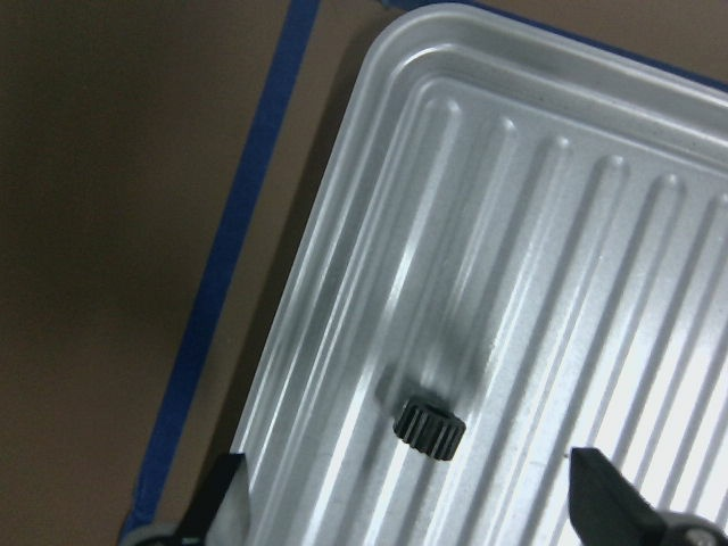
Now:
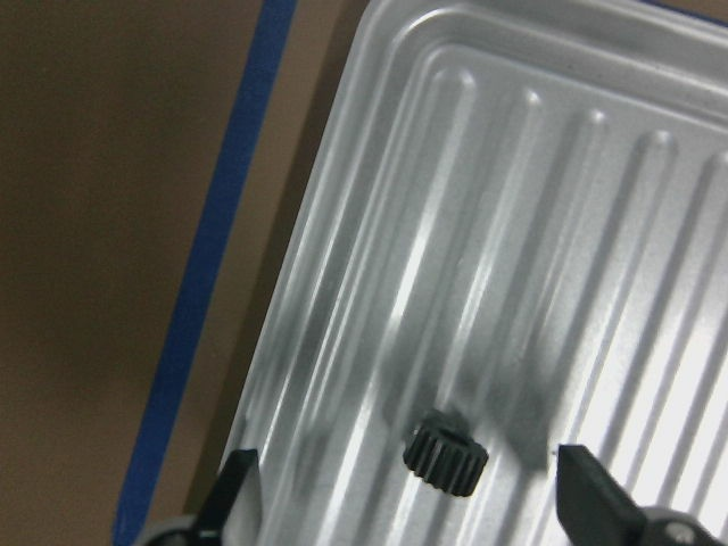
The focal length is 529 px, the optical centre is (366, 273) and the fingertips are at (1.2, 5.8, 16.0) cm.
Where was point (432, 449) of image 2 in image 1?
[418, 420]
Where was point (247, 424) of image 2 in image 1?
[258, 401]
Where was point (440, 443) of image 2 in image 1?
[425, 415]
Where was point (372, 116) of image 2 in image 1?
[373, 136]
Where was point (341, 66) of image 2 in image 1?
[348, 94]
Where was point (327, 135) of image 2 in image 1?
[334, 153]
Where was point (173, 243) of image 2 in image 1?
[196, 242]
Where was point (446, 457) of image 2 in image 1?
[430, 427]
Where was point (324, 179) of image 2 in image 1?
[331, 189]
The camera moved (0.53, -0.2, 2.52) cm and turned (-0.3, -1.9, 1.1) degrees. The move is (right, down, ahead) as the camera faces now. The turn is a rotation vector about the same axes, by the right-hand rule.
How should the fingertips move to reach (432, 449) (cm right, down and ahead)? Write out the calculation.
Match in image 1: (418, 420)
Lens distortion: small
Without the rotation = (418, 420) rotated by (0.3, 1.9, -1.1) degrees = (438, 416)
Disparity in y = 416 - 449 = -33 px
Pixels from centre = 416 - 273 = 143 px
Depth = (focal length * move down - pixels from centre * move ahead) / disparity = (529 * (-0.2) - 143 * 2.52) / (-33) = (-105.8 - 360.36) / (-33) = -466.16 / (-33) = 14.1 cm
Right of the camera = (x - centre x) * depth / focal length = (432 - 366) * 14.1 / 529 = 1.8 cm
Down from the camera = (y - centre y) * depth / focal length = (449 - 273) * 14.1 / 529 = 4.7 cm
From the fingertips = (right, down, depth) - fingertips = (1.8, 4.7, 14.1) - (1.2, 5.8, 16.0) = (0.6, -1.1, -1.9) cm
Would the fingertips close on that exact spot? maybe
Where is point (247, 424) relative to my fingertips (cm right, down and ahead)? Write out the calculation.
Match in image 1: (258, 401)
Lens distortion: small
Without the rotation = (258, 401) rotated by (0.3, 1.9, -1.1) degrees = (279, 399)
Disparity in x = 279 - 247 = 32 px
Pixels from centre = 279 - 366 = -87 px
Depth = (focal length * move right - pixels from centre * move ahead) / disparity = (529 * 0.53 - (-87) * 2.52) / 32 = (280.37 - (-219.24)) / 32 = 499.61 / 32 = 15.6 cm
Right of the camera = (x - centre x) * depth / focal length = (247 - 366) * 15.6 / 529 = -3.5 cm
Down from the camera = (y - centre y) * depth / focal length = (424 - 273) * 15.6 / 529 = 4.5 cm
From the fingertips = (right, down, depth) - fingertips = (-3.5, 4.5, 15.6) - (1.2, 5.8, 16.0) = (-4.7, -1.3, -0.4) cm
Would the fingertips close on that exact spot? maybe
